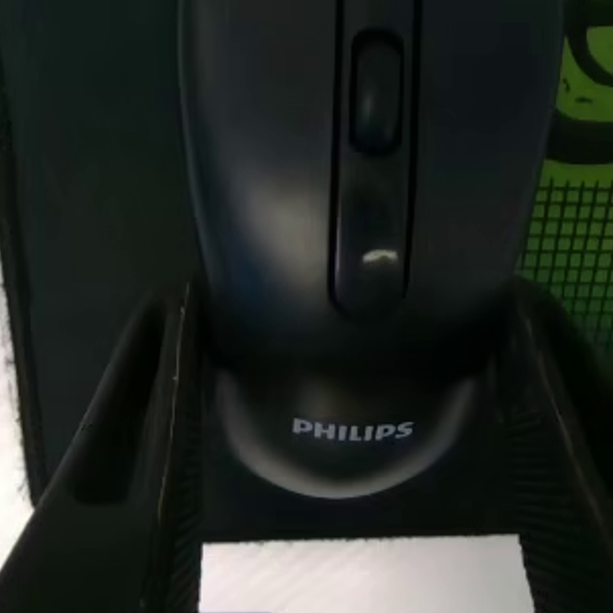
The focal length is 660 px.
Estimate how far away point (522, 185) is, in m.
0.098
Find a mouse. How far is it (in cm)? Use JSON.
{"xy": [370, 65], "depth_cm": 8.8}
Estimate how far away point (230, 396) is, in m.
0.115
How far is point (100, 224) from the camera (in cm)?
13.7
